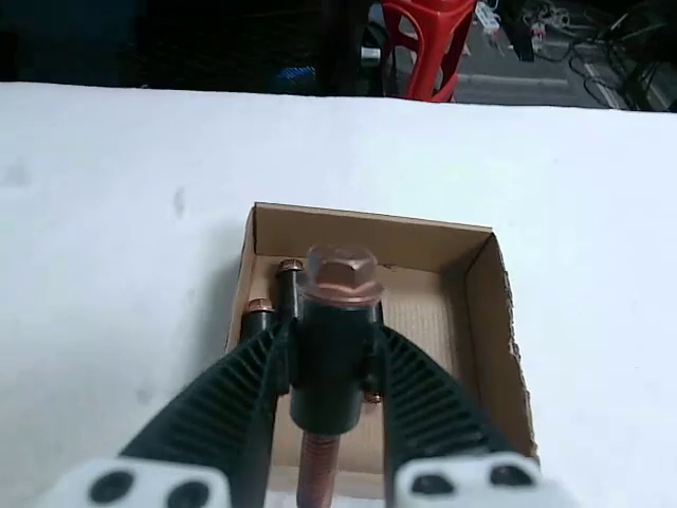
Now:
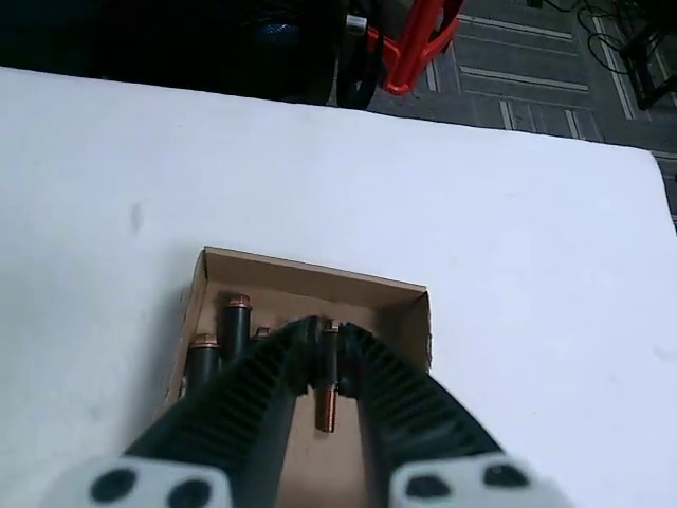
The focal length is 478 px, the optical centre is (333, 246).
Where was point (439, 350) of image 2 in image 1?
[515, 310]
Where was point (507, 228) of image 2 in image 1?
[560, 187]
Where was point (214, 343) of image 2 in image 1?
[269, 308]
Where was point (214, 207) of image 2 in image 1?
[255, 188]
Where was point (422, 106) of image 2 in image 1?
hidden
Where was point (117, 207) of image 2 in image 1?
[159, 193]
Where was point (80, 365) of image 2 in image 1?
[128, 346]
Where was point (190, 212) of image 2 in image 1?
[232, 193]
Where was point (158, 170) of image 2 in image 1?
[197, 159]
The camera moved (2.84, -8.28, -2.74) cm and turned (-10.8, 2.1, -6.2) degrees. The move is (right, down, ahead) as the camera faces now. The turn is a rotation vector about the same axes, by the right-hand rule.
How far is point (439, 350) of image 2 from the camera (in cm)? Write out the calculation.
In image 1: (515, 310)
Lens distortion: small
Corrected for the turn = (515, 310) rotated by (10.8, -2.1, 6.2) degrees = (490, 237)
Disparity in y = 237 - 350 = -113 px
Pixels from centre = 237 - 246 = -9 px
Depth = (focal length * move down - pixels from centre * move ahead) / disparity = (478 * (-8.28) - (-9) * (-2.74)) / (-113) = (-3957.84 - 24.66) / (-113) = -3982.5 / (-113) = 35.2 cm
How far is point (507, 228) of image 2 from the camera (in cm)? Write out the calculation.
In image 1: (560, 187)
Lens distortion: small
Corrected for the turn = (560, 187) rotated by (10.8, -2.1, 6.2) degrees = (557, 119)
Disparity in y = 119 - 228 = -109 px
Pixels from centre = 119 - 246 = -127 px
Depth = (focal length * move down - pixels from centre * move ahead) / disparity = (478 * (-8.28) - (-127) * (-2.74)) / (-109) = (-3957.84 - 347.98) / (-109) = -4305.82 / (-109) = 39.5 cm
